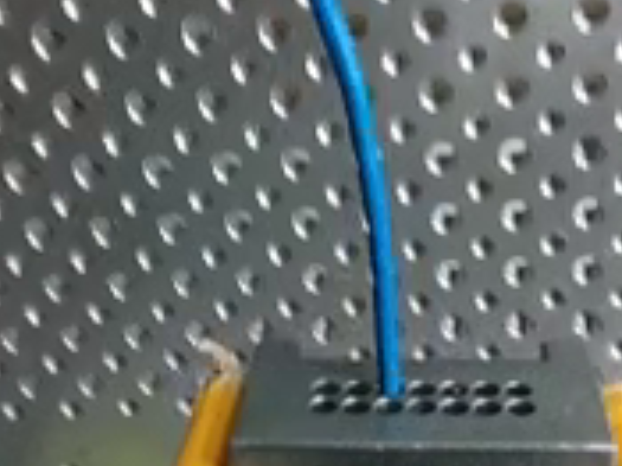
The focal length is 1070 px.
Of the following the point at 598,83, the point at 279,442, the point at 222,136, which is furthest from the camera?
the point at 222,136

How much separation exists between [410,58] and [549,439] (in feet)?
0.582

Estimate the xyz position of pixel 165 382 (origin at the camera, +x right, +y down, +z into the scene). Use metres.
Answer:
(-0.047, 0.049, 0.354)

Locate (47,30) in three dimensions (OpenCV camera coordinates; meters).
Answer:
(-0.068, -0.053, 0.289)

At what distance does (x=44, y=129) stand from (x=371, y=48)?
9.5 centimetres

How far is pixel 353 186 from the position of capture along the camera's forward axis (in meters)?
0.301

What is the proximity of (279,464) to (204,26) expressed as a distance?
187mm

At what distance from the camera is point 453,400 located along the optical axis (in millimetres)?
120

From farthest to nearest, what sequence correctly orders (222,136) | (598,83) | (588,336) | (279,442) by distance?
(588,336)
(222,136)
(598,83)
(279,442)

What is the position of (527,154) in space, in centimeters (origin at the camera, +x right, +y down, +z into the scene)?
(6.0, -2.2, 29.0)

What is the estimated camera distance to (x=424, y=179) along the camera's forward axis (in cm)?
29.6

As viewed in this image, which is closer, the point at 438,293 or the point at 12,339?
the point at 438,293

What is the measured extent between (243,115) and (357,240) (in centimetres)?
4.9

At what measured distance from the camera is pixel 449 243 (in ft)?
1.008

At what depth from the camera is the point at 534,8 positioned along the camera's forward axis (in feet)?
0.869

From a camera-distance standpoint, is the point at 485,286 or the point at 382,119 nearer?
the point at 382,119

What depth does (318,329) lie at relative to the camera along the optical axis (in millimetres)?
335

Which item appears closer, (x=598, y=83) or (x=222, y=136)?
(x=598, y=83)

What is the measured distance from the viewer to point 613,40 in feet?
0.874

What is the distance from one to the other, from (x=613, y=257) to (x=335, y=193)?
0.082 metres

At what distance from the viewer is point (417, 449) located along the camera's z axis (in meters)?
0.113

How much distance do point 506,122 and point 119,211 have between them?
115 millimetres

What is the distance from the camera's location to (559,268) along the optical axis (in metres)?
0.307
